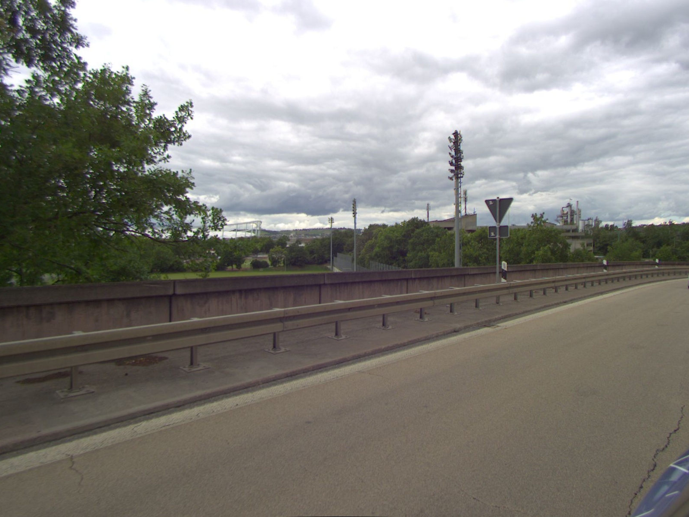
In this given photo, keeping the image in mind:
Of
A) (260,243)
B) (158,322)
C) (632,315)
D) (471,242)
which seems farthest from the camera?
(471,242)

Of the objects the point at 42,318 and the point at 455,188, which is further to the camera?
the point at 455,188

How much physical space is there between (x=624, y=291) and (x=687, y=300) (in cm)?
292

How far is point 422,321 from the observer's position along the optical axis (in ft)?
29.6

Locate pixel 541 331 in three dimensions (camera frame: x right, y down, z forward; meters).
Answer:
(3.92, 1.38, 8.54)

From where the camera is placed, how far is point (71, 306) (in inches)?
208

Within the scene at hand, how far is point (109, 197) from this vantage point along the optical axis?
658 centimetres

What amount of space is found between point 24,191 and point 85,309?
1620 mm

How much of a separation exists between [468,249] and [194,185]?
45154 millimetres

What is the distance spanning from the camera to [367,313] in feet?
24.1

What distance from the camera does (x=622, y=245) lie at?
246 feet

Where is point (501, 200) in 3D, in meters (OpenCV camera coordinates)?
(4.50, -1.59, 12.24)

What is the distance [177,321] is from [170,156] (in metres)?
3.71

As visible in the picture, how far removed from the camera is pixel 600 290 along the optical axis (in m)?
17.0

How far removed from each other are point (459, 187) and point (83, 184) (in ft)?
136

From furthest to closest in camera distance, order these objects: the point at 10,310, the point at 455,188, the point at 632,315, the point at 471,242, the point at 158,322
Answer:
the point at 471,242 → the point at 455,188 → the point at 632,315 → the point at 158,322 → the point at 10,310

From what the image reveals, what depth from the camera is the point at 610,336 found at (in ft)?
26.2

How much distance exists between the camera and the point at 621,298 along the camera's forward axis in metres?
15.0

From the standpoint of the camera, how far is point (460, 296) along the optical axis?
9715 mm

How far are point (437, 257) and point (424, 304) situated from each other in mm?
48259

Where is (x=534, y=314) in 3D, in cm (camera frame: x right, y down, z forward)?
(478, 135, 1082)

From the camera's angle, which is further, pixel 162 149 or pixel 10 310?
pixel 162 149

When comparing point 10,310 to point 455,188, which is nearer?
point 10,310
